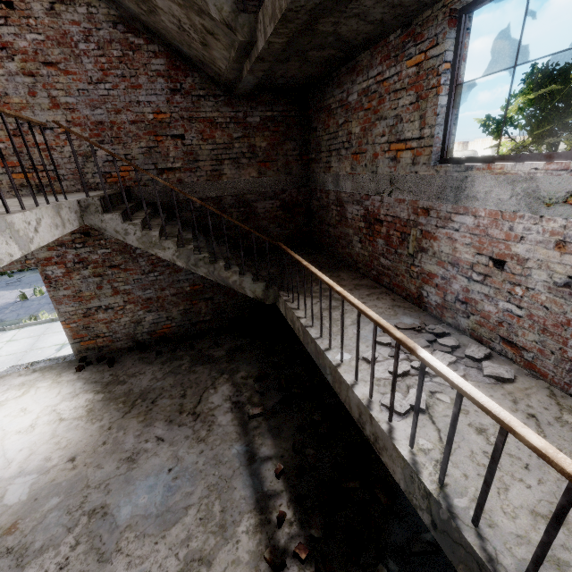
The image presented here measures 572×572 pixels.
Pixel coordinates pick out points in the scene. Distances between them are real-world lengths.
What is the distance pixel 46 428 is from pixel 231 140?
20.2 feet

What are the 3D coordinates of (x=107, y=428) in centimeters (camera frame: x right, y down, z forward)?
(-288, 230, 461)

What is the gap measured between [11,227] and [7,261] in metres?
0.29

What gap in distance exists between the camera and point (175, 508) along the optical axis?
3451 mm

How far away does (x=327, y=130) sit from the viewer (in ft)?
17.9

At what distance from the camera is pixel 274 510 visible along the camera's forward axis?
3354 mm

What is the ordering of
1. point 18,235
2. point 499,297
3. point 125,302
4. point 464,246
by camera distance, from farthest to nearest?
point 125,302
point 464,246
point 499,297
point 18,235

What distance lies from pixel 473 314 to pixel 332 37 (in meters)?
3.66

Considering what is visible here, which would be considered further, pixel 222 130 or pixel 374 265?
pixel 222 130

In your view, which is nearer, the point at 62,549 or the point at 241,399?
the point at 62,549

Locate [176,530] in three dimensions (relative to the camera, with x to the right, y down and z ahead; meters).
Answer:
(-1.24, 2.76, 3.23)

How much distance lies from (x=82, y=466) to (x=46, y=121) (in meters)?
5.57

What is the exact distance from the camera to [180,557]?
118 inches

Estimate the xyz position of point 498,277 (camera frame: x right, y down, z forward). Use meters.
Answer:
(2.06, -0.08, 2.77)

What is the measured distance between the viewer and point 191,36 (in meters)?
4.21

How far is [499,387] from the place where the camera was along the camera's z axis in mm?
2508

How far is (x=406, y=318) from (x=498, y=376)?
1229mm

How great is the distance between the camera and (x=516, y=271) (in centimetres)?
260

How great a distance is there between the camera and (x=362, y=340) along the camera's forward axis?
129 inches

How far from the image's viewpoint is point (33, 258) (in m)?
5.55

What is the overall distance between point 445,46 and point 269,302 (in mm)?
3770

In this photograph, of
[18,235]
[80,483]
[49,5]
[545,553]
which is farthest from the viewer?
[49,5]

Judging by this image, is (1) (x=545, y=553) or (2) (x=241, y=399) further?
(2) (x=241, y=399)
